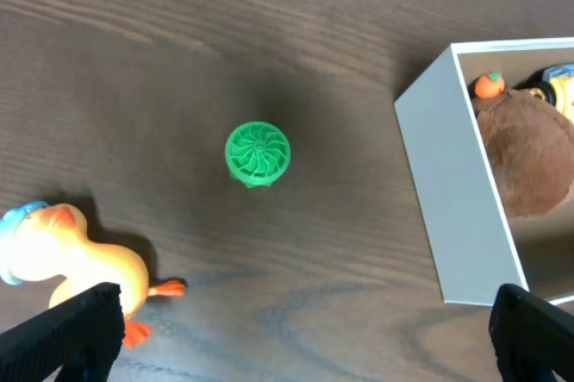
Seen from the camera, does reaching the green round toy at pixel (257,149) from its right put the hand between the yellow duck toy at pixel (41,246) and the green round toy at pixel (257,149)? Return JSON. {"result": "no"}
If I poke the right side of the yellow duck toy at pixel (41,246), as seen in the image, does it move closer to the green round toy at pixel (257,149)? Return JSON. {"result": "no"}
With y measured upward from the image's bottom edge, which of the green round toy at pixel (257,149) or the yellow duck toy at pixel (41,246) comes first when sorting by y ascending? Return JSON. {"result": "the yellow duck toy"}
